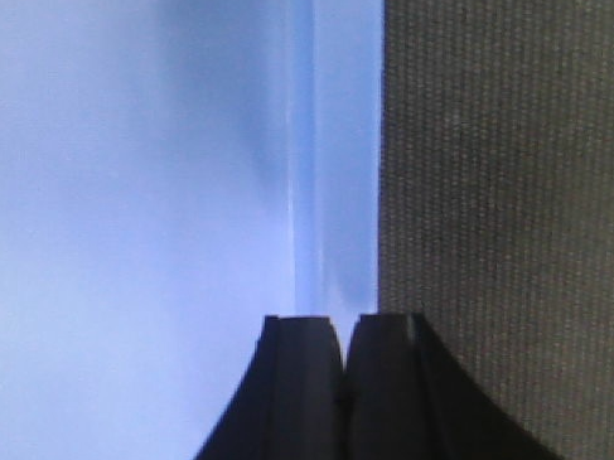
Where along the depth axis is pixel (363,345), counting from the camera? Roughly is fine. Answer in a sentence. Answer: I'd say 102 mm.
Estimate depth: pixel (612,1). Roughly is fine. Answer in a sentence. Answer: It's 147 mm away.
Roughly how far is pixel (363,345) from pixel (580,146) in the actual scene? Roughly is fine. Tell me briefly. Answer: Roughly 94 mm.
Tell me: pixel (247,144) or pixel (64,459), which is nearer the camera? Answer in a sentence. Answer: That's pixel (247,144).
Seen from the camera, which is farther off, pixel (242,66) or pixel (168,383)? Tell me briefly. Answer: Probably pixel (168,383).
